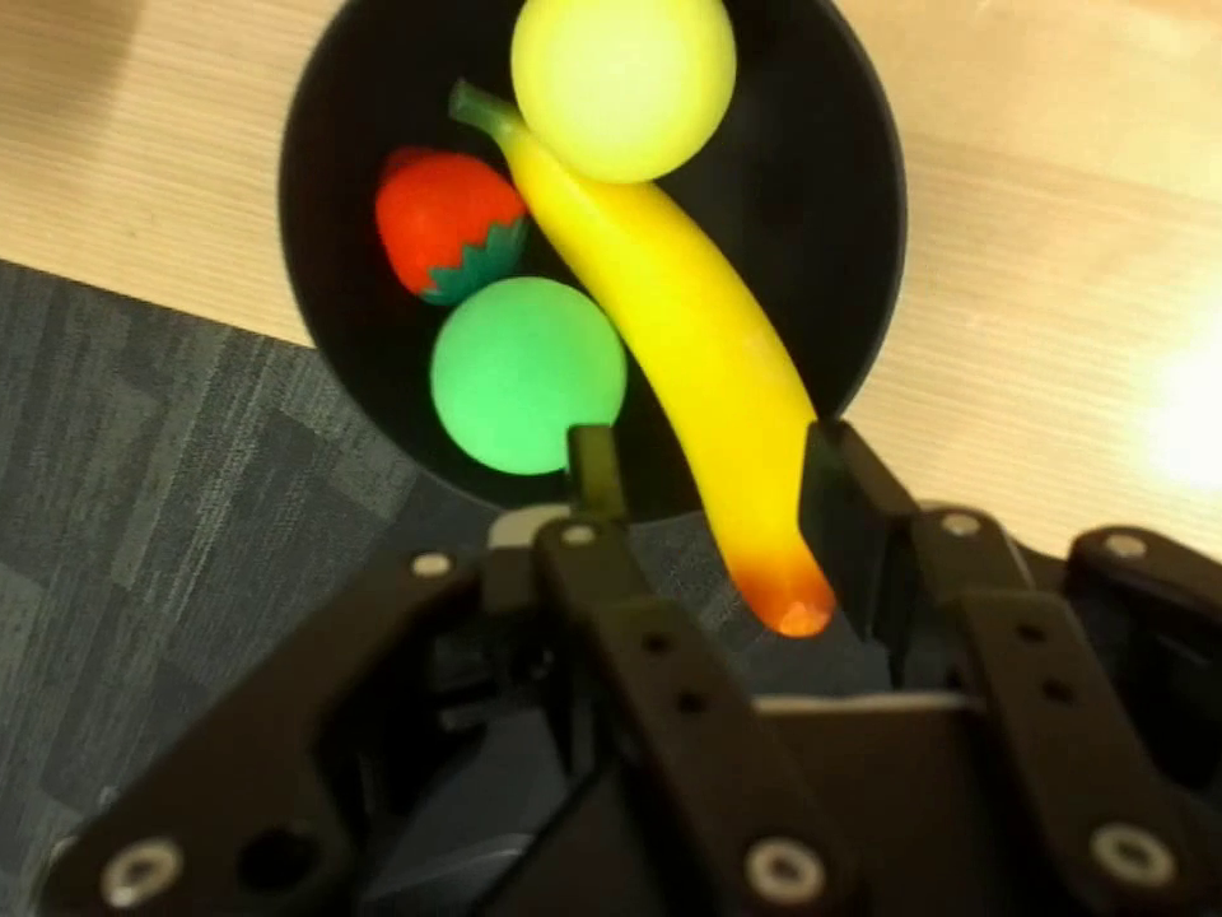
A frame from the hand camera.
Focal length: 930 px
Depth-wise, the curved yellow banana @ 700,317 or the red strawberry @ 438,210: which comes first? The curved yellow banana.
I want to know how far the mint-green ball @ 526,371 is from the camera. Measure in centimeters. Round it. Approx. 27 centimeters.
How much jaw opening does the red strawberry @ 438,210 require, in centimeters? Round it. Approx. 5 centimeters.
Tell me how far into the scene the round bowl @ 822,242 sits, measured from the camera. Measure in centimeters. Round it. Approx. 28 centimeters.
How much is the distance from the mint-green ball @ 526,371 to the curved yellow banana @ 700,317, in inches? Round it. Approx. 2 inches.
